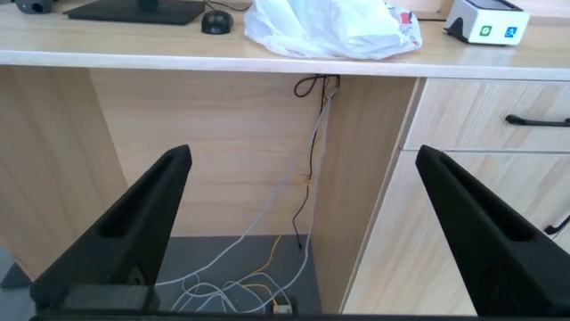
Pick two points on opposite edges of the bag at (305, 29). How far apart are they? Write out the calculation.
True size ≈ 28.6 cm
Opposite edges: (244, 29), (419, 29)
Apparent size = 419 - 244 = 175 px
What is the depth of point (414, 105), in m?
0.468
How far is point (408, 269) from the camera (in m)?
0.741
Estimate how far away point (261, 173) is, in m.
1.044
